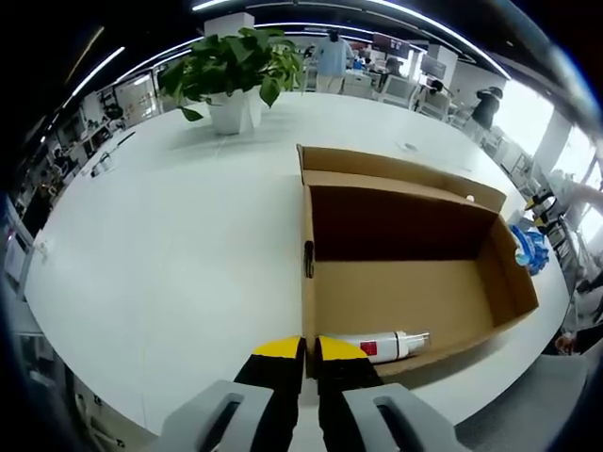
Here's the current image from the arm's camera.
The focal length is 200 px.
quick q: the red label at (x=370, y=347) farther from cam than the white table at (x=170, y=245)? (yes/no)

No

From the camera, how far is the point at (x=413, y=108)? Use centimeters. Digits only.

230.1

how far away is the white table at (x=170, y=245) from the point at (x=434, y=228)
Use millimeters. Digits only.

355

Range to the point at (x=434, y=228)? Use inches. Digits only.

8.3

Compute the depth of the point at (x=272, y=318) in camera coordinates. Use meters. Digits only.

0.193

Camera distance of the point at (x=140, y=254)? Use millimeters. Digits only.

219

